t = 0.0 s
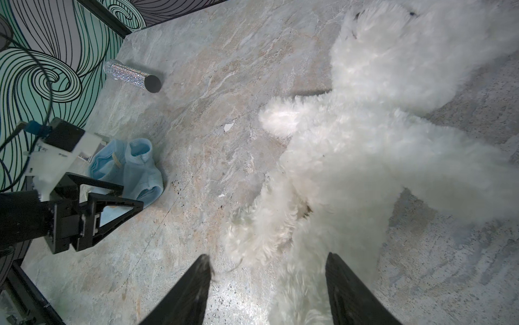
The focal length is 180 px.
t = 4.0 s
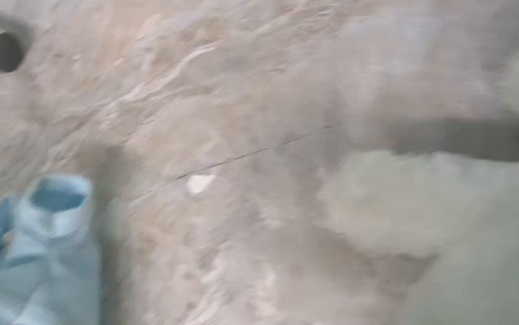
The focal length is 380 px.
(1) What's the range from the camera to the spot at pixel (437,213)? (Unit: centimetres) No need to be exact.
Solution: 18 cm
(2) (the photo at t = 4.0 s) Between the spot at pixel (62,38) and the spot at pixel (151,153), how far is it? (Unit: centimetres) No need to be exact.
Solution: 18 cm
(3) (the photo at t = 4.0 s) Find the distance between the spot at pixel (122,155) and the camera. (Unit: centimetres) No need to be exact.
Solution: 30 cm
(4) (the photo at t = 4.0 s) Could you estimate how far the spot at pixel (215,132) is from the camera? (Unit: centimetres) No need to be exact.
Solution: 28 cm
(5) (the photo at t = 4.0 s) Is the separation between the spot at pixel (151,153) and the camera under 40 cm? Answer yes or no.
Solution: Yes
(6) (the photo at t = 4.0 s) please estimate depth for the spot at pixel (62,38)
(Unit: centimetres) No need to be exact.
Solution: 36 cm
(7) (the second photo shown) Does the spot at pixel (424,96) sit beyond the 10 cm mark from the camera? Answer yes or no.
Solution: Yes
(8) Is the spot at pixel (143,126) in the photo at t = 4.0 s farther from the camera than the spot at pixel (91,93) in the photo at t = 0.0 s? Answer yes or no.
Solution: No
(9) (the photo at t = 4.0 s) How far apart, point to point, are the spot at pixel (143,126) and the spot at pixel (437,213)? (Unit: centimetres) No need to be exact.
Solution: 21 cm
